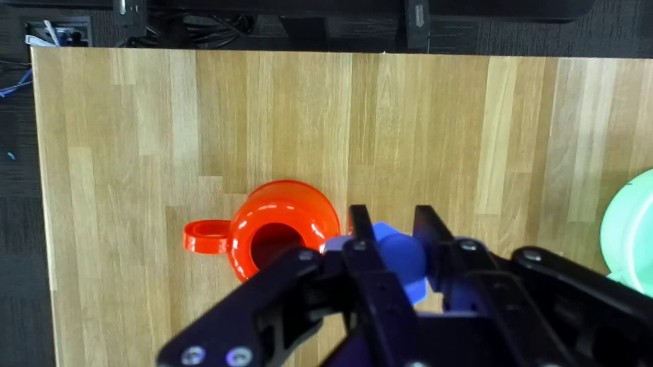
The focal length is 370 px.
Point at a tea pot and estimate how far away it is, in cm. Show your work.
Position in the image: (293, 201)
Opposite edges: (204, 254), (329, 200)
Span in the image = sqrt((329 - 204)**2 + (254 - 200)**2) = 136 px
Actual span ~ 13.2 cm
Depth = focal length * actual span / span in the image = 370 * 13.2 / 136 = 35.9 cm
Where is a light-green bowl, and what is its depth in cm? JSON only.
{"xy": [625, 230], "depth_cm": 34.5}
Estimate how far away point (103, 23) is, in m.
1.146
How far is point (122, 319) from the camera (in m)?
0.448
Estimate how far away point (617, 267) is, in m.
0.360
